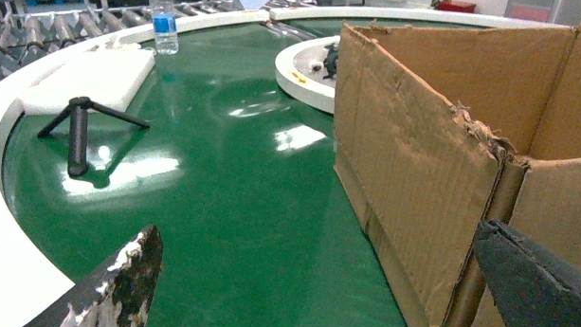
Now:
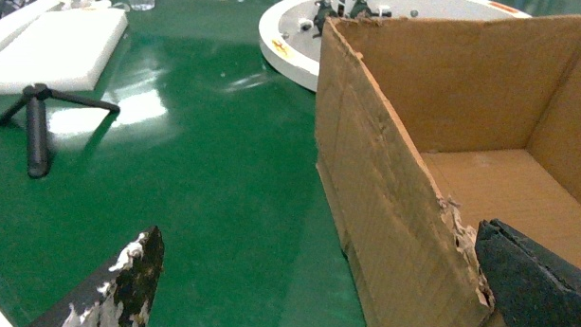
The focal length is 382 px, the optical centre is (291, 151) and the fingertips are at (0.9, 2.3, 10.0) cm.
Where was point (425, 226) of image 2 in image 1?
[441, 137]
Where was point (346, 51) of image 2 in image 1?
[362, 41]
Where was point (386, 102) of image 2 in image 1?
[401, 64]
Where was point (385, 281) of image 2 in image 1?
[408, 218]
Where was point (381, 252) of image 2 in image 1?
[403, 195]
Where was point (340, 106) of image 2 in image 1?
[358, 91]
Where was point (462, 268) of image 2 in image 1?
[474, 148]
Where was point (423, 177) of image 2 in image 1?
[436, 99]
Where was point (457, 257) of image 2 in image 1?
[469, 142]
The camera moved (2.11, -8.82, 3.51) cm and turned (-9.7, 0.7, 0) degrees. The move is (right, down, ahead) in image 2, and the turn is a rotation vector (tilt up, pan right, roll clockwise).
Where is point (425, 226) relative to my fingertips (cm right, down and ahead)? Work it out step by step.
In image 1: (441, 137)
Lens distortion: small
With the camera's turn undone = (441, 137) rotated by (9.7, -0.7, 0) degrees = (439, 71)
Disparity in y = 71 - 226 = -155 px
Pixels from centre = 71 - 151 = -80 px
Depth = (focal length * move down - pixels from centre * move ahead) / disparity = (382 * (-8.82) - (-80) * 3.51) / (-155) = (-3369.24 - (-280.8)) / (-155) = -3088.44 / (-155) = 19.9 cm
Right of the camera = (x - centre x) * depth / focal length = (425 - 291) * 19.9 / 382 = 7.0 cm
Down from the camera = (y - centre y) * depth / focal length = (226 - 151) * 19.9 / 382 = 3.9 cm
Offset = (right, down, depth) - fingertips = (7.0, 3.9, 19.9) - (0.9, 2.3, 10.0) = (6.1, 1.6, 9.9) cm
Between the fingers? no
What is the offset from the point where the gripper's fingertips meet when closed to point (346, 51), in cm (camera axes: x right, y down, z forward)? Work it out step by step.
In image 1: (362, 41)
Lens distortion: small
With the camera's turn undone = (362, 41) rotated by (9.7, -0.7, 0) degrees = (362, -33)
Disparity in y = -33 - 51 = -84 px
Pixels from centre = -33 - 151 = -184 px
Depth = (focal length * move down - pixels from centre * move ahead) / disparity = (382 * (-8.82) - (-184) * 3.51) / (-84) = (-3369.24 - (-645.84)) / (-84) = -2723.4 / (-84) = 32.4 cm
Right of the camera = (x - centre x) * depth / focal length = (346 - 291) * 32.4 / 382 = 4.7 cm
Down from the camera = (y - centre y) * depth / focal length = (51 - 151) * 32.4 / 382 = -8.5 cm
Offset = (right, down, depth) - fingertips = (4.7, -8.5, 32.4) - (0.9, 2.3, 10.0) = (3.8, -10.8, 22.4) cm
Between the fingers? no
